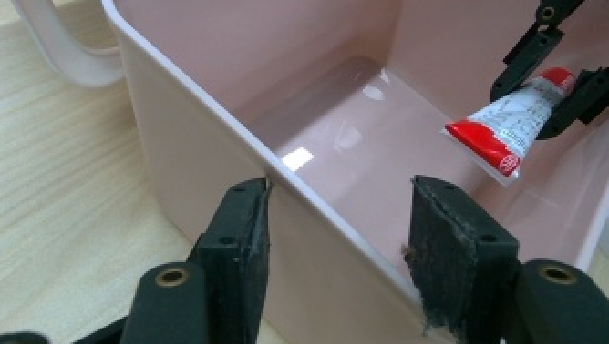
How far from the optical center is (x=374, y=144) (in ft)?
0.884

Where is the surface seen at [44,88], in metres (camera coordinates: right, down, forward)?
(-0.157, -0.050, 0.241)

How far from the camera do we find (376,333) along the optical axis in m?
0.107

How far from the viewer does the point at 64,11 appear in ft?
0.906

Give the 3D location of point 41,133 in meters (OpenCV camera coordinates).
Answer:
(-0.148, -0.021, 0.224)

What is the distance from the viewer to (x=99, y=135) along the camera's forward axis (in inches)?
9.15

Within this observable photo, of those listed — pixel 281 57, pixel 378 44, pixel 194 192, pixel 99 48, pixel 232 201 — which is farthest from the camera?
pixel 378 44

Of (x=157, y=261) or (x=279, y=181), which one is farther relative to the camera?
(x=157, y=261)

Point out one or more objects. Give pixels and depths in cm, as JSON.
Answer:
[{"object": "pink box", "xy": [197, 153], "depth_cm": 13.1}]

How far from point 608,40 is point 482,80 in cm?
7.3

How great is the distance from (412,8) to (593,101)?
13.3 centimetres

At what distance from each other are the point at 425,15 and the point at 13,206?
267 millimetres

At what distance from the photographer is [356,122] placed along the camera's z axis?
0.276 metres

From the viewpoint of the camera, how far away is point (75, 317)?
18.0cm

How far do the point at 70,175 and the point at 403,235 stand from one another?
0.634 ft

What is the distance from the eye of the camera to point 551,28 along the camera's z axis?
0.615 ft

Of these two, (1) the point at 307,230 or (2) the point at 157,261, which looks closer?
(1) the point at 307,230

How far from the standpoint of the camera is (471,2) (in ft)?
0.799
